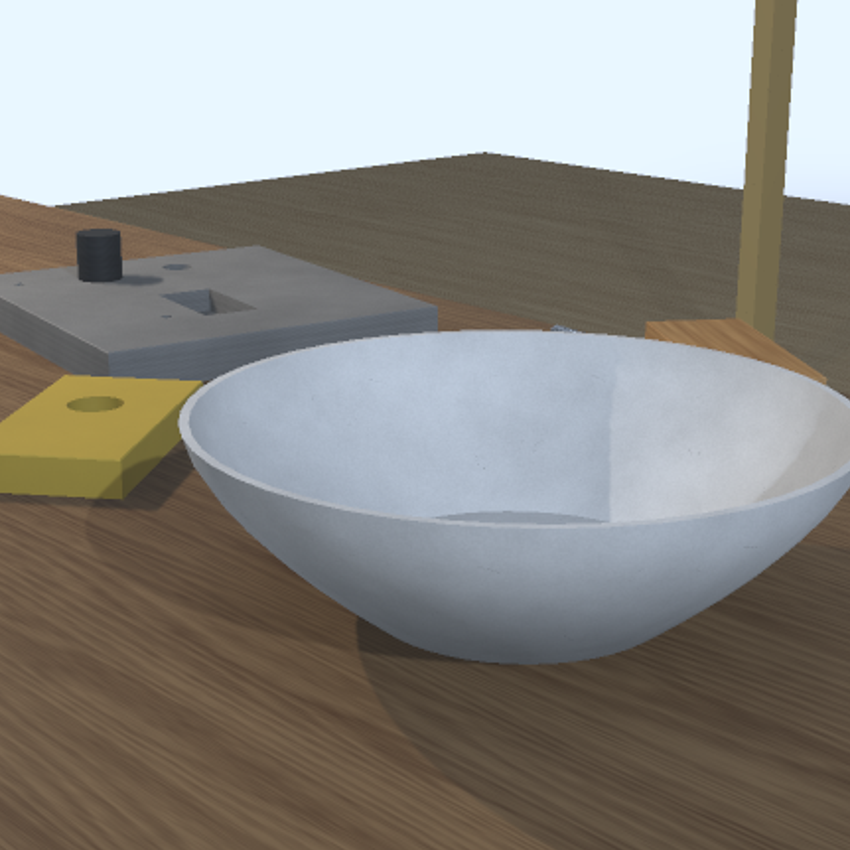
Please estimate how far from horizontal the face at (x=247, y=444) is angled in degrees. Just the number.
53
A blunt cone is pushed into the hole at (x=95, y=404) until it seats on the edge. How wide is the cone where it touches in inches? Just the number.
0.9
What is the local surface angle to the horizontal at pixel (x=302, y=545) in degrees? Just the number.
56
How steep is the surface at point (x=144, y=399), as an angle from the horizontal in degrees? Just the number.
0
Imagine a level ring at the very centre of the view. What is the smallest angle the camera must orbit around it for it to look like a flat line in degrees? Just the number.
17
